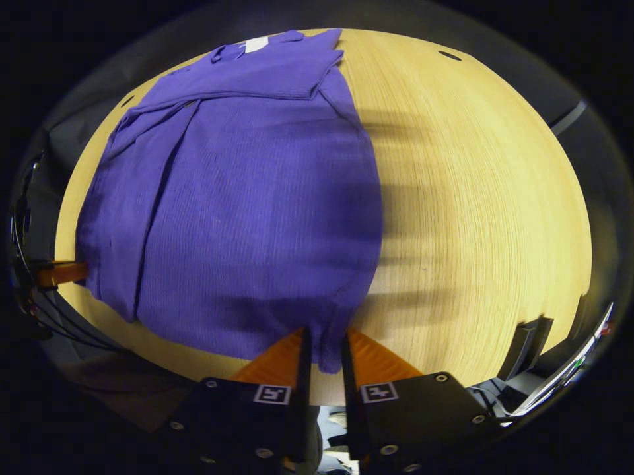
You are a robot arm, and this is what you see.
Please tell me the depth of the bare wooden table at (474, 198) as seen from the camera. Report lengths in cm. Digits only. 14.5
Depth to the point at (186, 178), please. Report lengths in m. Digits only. 0.149
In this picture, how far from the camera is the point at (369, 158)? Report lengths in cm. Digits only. 14.8
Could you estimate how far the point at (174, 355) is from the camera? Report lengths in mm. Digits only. 134
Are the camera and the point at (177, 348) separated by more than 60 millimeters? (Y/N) Y.
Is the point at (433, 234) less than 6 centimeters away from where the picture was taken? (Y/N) N.
